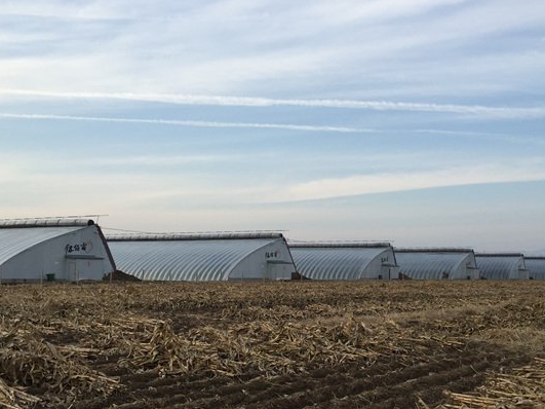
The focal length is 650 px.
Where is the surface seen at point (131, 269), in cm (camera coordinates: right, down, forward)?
(-1156, 537, 5371)

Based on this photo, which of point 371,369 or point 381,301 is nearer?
point 371,369

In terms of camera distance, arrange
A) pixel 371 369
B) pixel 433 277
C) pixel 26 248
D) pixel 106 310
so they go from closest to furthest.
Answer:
pixel 371 369
pixel 106 310
pixel 26 248
pixel 433 277

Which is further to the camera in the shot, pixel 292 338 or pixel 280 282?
pixel 280 282

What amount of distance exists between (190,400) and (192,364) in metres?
1.68

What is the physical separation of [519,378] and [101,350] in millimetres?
6698

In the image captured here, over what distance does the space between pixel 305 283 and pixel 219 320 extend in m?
29.6

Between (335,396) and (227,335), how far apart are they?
384 centimetres

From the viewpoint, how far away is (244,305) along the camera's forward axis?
23680 mm

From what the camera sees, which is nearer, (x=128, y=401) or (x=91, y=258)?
(x=128, y=401)

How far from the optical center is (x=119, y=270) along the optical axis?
53.0 metres

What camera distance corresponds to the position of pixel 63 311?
57.8ft

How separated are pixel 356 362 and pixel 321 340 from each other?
125 centimetres

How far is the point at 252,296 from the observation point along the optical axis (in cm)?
2819

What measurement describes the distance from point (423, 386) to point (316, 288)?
2872 centimetres

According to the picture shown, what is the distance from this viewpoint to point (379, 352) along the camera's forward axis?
1182 cm

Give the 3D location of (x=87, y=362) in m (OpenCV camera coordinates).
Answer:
(-2.90, 2.48, 10.28)

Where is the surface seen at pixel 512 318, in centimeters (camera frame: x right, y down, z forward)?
(710, 336, 1910)

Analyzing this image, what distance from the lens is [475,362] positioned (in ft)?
38.7

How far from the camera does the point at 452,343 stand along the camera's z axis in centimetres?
1337

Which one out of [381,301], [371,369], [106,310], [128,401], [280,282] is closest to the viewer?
[128,401]

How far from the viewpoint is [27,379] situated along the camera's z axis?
8793mm

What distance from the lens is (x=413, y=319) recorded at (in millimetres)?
18704
